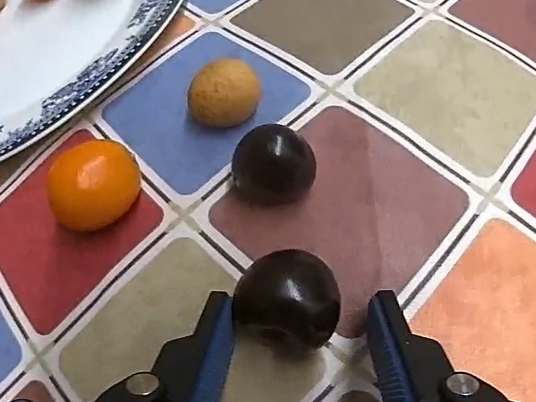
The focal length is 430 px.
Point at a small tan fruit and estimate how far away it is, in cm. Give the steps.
Pixel: (222, 98)
Edge pixels: (187, 93), (259, 93)
Apparent size = 259 − 187 = 72 px
Actual size ≈ 2.7 cm
Depth = focal length × actual size ÷ apparent size = 430 × 2.7 ÷ 72 = 16.1 cm
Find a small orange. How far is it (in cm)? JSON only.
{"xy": [94, 180], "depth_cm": 12.9}
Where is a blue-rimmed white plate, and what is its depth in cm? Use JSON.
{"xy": [36, 63], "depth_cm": 19.3}
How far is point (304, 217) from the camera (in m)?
0.14
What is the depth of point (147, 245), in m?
0.14
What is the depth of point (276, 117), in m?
0.17
